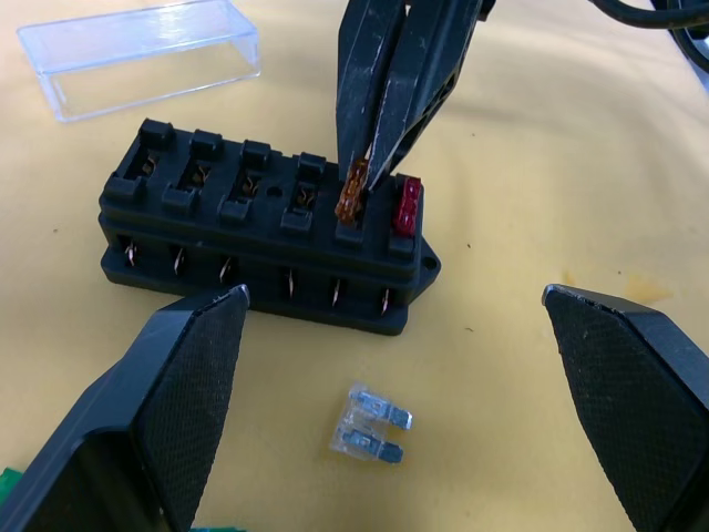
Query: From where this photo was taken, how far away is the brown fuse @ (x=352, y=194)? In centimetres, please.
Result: It's about 12.4 cm away.
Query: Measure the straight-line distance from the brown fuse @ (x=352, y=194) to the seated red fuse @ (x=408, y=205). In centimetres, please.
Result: That's roughly 1.8 cm.
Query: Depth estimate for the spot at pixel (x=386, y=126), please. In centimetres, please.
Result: Estimated at 11.2 cm.
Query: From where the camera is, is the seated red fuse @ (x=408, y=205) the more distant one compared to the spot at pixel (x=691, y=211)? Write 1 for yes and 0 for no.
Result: 0
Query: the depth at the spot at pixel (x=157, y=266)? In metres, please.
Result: Its depth is about 0.138 m.
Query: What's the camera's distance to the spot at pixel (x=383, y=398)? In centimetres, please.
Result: Approximately 12.8 cm.
